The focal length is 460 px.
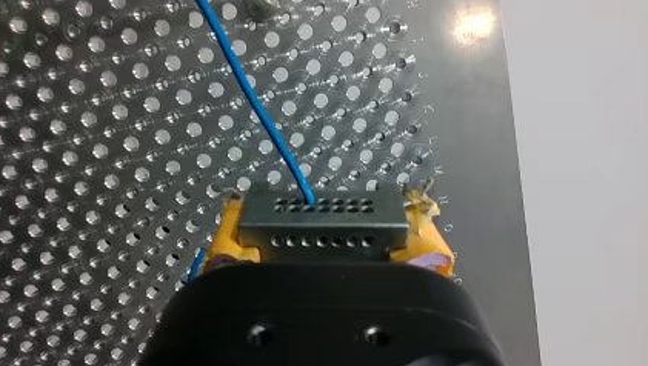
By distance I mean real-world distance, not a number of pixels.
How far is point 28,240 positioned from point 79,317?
6.3 centimetres

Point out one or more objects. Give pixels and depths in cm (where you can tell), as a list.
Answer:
- thin blue cable (260, 106)
- dark grey rectangular connector (320, 222)
- perforated metal table (96, 114): 28.3 cm

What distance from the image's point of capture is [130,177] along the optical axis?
0.964ft

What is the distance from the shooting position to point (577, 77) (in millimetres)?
292

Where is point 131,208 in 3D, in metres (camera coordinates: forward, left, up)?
(0.299, 0.125, -0.016)

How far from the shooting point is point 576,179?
1.015 feet

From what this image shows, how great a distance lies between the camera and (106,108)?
282 mm

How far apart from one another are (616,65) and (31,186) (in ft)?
1.24

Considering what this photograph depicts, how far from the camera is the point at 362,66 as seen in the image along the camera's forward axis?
0.28 meters

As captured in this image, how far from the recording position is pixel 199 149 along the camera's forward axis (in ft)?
0.95

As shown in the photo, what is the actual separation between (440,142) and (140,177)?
192mm

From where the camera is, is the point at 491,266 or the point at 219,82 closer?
the point at 219,82

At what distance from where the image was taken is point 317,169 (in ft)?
0.96

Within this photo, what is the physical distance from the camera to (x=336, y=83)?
280 millimetres

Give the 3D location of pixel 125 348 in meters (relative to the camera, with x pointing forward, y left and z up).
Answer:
(0.326, 0.141, -0.117)

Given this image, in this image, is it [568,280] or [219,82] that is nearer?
[219,82]

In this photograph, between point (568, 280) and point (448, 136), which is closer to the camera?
point (448, 136)

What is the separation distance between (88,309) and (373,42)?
261 millimetres
